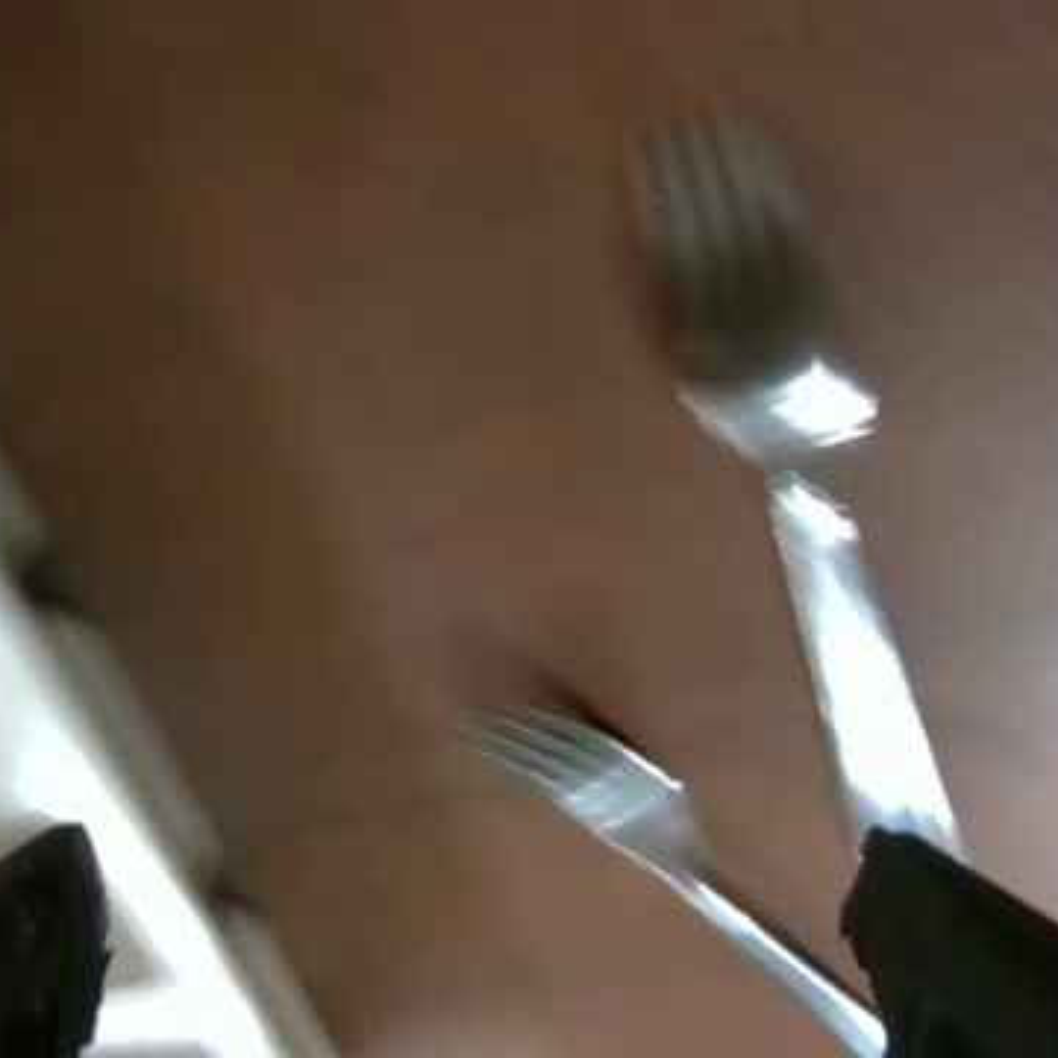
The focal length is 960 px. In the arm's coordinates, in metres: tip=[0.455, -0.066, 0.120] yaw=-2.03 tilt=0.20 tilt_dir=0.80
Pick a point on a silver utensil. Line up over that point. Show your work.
Silver utensil: pixel (609, 789)
Going straight down, the gripper lands at: (587, 482)
Offset right in the picture: about 0.010 m
Offset up in the picture: about -0.083 m
Picture right, in the arm's axes = (cos(yaw), sin(yaw)) = (cos(-2.03), sin(-2.03)) = (-0.443, -0.896)
Picture up, in the arm's axes = (-sin(yaw), cos(yaw)) = (0.896, -0.443)
Move = offset right * picture right + offset up * picture up = 0.010 * (-0.443, -0.896) + (-0.083) * (0.896, -0.443) = (-0.079, 0.028) m
Target = tip + move = (0.455, -0.066) + (-0.079, 0.028) = (0.376, -0.038) m
Length of the move = sqrt((-0.079)^2 + 0.028^2) = 0.084 m
Lined up before the move (within 0.02 m)? 0.084 >= 0.02, so no
